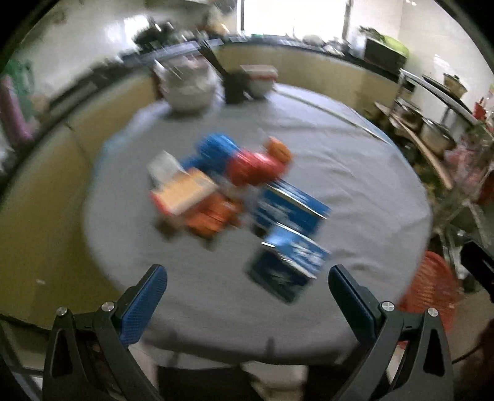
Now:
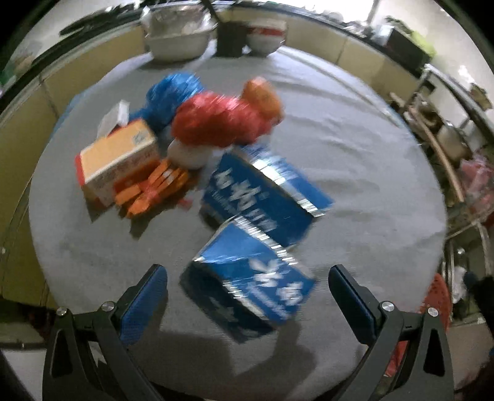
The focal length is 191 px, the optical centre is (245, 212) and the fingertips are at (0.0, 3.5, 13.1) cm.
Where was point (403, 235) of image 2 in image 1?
[391, 224]
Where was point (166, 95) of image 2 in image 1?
[213, 151]
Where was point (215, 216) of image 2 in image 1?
[261, 226]
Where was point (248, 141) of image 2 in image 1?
[273, 178]
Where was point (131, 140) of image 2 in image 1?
[199, 184]
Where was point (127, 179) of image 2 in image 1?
[195, 209]
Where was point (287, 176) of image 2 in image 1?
[302, 197]
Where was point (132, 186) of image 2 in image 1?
[199, 214]
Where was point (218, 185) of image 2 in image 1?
[261, 207]
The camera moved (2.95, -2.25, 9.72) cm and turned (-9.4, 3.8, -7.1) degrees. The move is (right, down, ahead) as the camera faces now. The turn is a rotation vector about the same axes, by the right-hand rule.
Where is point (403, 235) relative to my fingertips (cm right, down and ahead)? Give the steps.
Same point in image 1: (391, 224)
Lens distortion: too large to triangulate
Depth ~ 18.5 cm
Right of the camera ~ 20.6 cm
Down from the camera ~ 3.1 cm
From the fingertips = (right, down, depth) - fingertips = (20.6, 3.1, 18.5) - (0.0, 3.5, 13.1) = (20.6, -0.4, 5.4) cm
Between the fingers? no
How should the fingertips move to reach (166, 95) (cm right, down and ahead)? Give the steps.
Same point in image 1: (213, 151)
Lens distortion: too large to triangulate
Depth ~ 15.8 cm
Right of the camera ~ -8.3 cm
Down from the camera ~ -12.2 cm
From the fingertips = (right, down, depth) - fingertips = (-8.3, -12.2, 15.8) - (0.0, 3.5, 13.1) = (-8.3, -15.7, 2.7) cm
Between the fingers? no
